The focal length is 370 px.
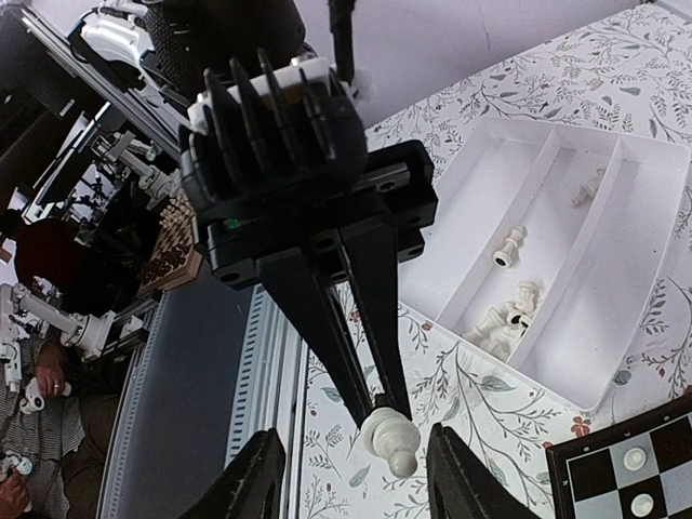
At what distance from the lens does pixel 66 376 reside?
2.576 ft

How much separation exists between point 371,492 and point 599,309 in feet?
0.844

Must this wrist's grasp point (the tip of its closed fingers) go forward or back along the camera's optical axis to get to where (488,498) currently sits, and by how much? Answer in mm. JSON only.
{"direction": "back", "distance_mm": 36}

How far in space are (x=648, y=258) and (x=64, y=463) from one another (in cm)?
117.8

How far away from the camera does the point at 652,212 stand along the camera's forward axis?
26.3cm

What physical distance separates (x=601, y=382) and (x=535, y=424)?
62mm

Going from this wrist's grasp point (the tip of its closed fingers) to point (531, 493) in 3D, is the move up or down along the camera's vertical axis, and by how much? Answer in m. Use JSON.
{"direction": "down", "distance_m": 0.126}

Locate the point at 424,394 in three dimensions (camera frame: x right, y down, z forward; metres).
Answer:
(0.071, 0.127, 0.320)

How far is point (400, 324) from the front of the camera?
38.0 centimetres

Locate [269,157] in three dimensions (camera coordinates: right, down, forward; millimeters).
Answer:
(-13, -16, 58)

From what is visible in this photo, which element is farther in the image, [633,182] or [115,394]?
[115,394]

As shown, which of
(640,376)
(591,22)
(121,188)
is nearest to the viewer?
(640,376)

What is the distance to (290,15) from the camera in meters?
0.134

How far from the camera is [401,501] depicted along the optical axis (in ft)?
0.885

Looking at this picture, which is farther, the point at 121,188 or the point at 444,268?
the point at 121,188

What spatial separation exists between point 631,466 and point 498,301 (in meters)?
0.191

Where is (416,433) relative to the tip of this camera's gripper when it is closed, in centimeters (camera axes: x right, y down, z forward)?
(2.2, 0.7, 2.0)

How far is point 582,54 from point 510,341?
1.517 ft

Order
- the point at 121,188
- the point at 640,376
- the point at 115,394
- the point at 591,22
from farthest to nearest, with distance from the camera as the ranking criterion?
the point at 121,188 → the point at 115,394 → the point at 591,22 → the point at 640,376

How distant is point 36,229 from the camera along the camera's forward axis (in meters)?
2.153

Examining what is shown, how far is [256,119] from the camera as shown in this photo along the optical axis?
0.187 ft

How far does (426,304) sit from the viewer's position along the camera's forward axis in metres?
0.373

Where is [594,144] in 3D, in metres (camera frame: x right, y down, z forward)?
(0.269, -0.123, 0.328)

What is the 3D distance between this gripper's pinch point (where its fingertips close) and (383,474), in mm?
250

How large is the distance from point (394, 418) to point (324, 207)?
7.9 cm

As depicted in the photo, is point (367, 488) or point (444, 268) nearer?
point (367, 488)

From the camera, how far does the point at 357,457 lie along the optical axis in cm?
31.8
